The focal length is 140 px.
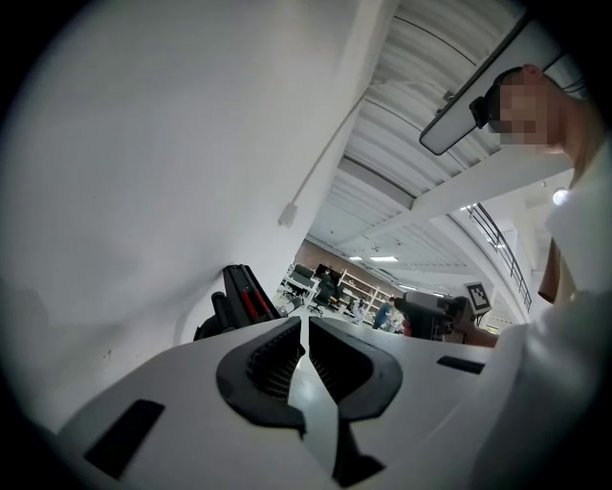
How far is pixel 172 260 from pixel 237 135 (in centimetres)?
20.0

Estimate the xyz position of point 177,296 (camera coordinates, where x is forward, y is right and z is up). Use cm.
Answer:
(19.7, -22.3, -8.7)

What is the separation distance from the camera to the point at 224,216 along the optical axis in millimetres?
242

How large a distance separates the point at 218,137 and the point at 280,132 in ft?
0.537

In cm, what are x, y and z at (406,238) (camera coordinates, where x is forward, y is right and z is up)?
(260.4, 207.5, 15.5)

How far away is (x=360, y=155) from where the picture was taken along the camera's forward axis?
1510 millimetres

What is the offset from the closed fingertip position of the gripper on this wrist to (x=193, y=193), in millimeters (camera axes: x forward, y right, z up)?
(43, -151, 121)

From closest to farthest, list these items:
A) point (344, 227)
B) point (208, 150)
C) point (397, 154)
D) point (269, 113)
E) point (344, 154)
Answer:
point (208, 150) < point (269, 113) < point (397, 154) < point (344, 154) < point (344, 227)

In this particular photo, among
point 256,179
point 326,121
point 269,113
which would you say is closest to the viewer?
point 269,113

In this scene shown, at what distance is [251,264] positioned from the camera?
0.532 metres

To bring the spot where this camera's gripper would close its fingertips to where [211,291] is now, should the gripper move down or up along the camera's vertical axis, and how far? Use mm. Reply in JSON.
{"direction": "down", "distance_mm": 60}

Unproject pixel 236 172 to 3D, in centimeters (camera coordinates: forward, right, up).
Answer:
(21.2, -11.3, 12.2)

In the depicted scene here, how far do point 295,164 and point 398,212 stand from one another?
2.316 metres

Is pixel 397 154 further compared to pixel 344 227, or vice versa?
pixel 344 227

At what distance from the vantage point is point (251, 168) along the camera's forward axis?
0.794ft

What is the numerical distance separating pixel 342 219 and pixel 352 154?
2.095 metres

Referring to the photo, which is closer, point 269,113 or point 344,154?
point 269,113

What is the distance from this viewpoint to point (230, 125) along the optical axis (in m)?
0.143

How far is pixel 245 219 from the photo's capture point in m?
0.324

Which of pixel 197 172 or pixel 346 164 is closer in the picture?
pixel 197 172

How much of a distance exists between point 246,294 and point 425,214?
2.025 m

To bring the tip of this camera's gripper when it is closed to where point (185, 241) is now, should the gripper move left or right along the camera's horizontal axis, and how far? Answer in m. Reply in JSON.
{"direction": "left", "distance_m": 0.182}

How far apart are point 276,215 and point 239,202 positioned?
0.265m

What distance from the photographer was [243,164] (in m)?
0.214

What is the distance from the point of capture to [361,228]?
3436mm

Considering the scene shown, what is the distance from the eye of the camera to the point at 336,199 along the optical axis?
282.6 cm

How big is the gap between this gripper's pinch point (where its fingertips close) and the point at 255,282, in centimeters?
24.7
